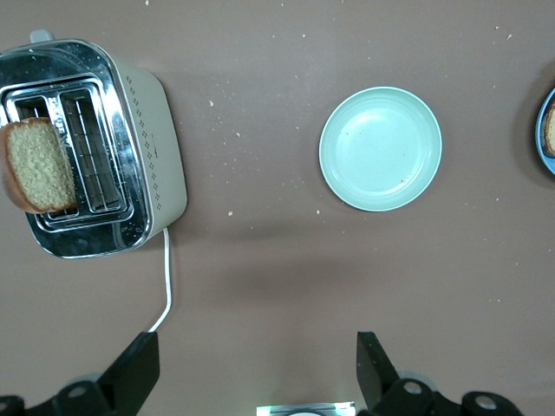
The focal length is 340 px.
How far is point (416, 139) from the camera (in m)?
0.550
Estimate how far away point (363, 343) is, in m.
0.140
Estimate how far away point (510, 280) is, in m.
0.608
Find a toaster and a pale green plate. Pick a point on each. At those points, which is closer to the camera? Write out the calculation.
Toaster: at (156, 139), depth ≈ 44.9 cm
Pale green plate: at (380, 146), depth ≈ 55.5 cm
Compare the depths: 44.9 < 55.5
Closer: toaster
